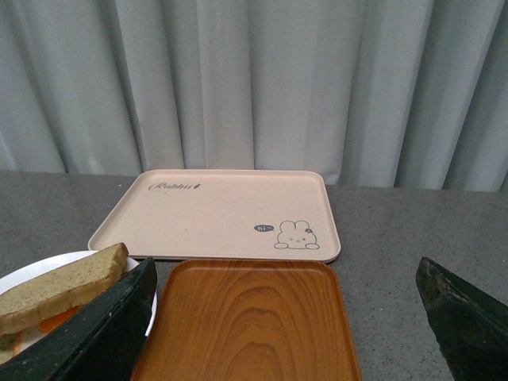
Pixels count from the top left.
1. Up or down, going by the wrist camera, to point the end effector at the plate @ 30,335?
Nudge it down.
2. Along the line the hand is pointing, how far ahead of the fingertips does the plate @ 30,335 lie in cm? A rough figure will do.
Roughly 15 cm ahead of the tips.
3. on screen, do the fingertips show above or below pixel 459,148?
In the shot, the fingertips are below pixel 459,148.
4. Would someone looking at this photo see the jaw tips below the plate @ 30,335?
No.
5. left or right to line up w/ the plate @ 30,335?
Left!
